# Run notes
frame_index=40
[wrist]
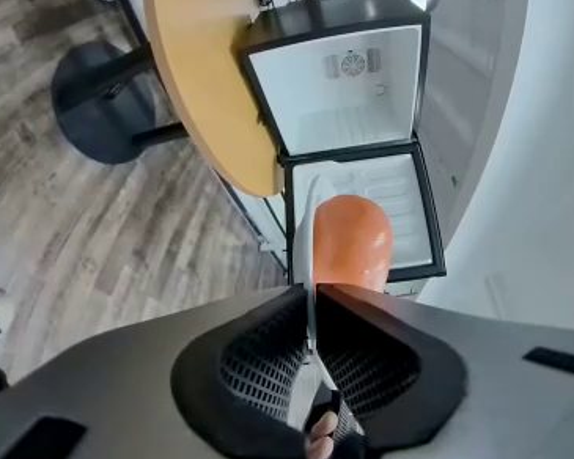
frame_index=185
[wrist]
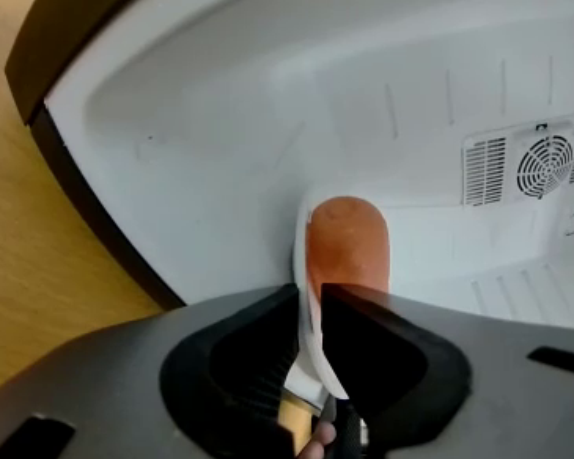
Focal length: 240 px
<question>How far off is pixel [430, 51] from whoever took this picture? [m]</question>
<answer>approx. 0.14 meters</answer>
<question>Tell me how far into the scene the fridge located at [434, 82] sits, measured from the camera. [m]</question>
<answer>approx. 0.16 meters</answer>
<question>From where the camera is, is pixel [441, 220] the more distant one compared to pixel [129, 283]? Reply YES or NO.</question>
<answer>YES</answer>
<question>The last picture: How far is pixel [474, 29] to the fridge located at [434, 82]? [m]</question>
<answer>approx. 0.06 meters</answer>
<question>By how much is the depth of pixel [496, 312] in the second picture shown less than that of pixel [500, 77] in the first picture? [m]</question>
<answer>0.72 meters</answer>
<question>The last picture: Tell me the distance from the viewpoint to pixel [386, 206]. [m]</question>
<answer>approx. 0.27 meters</answer>
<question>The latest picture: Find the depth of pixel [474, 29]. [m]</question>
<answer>approx. 0.12 meters</answer>
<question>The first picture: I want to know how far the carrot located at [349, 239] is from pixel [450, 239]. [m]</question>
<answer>approx. 3.31 meters</answer>
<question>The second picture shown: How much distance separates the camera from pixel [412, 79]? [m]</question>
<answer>approx. 0.17 meters</answer>
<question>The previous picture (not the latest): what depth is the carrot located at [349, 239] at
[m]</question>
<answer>approx. 0.13 meters</answer>
